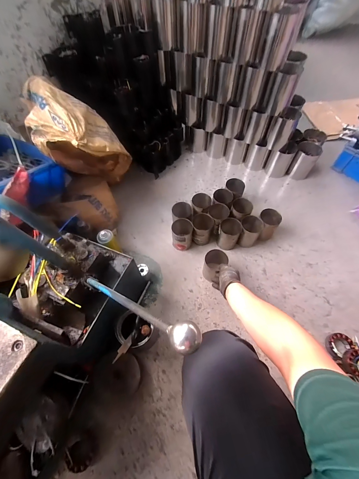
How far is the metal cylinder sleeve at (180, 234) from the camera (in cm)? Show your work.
Endpoints: (182, 218), (182, 251)
Physical size ≈ 14.6 cm
Size in the image = 251 − 218 = 33 px
Focal length ≈ 210 px
Depth = focal length × physical size / size in the image = 210 × 14.6 / 33 = 92.9 cm
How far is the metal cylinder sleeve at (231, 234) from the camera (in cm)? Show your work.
Endpoints: (229, 217), (229, 250)
Physical size ≈ 14.6 cm
Size in the image = 250 − 217 = 33 px
Depth = focal length × physical size / size in the image = 210 × 14.6 / 33 = 92.9 cm
